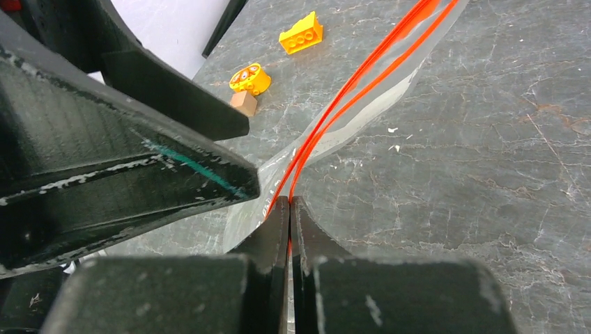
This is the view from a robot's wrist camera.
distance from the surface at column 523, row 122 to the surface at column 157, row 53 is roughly 70.0 cm
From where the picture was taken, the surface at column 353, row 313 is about 3.1 cm away.
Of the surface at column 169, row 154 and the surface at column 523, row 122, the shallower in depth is the surface at column 169, row 154.
